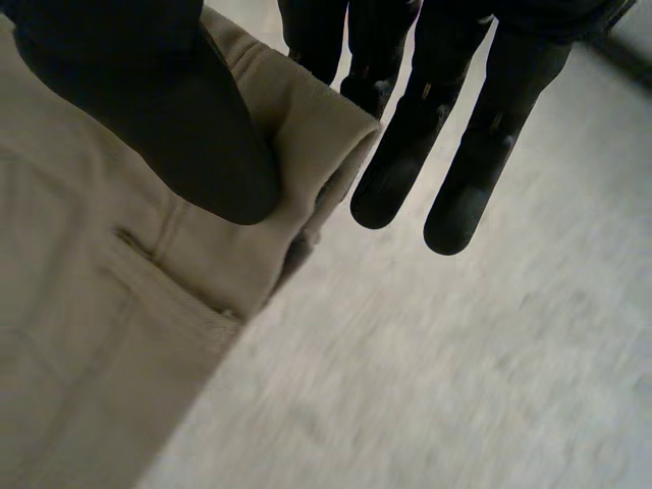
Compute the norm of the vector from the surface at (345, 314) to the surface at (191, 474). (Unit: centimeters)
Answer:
27
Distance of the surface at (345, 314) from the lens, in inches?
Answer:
23
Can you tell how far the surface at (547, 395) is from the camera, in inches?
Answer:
23
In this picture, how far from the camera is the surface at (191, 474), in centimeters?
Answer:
46
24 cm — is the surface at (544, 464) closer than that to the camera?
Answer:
no
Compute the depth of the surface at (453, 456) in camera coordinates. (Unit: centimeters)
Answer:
52
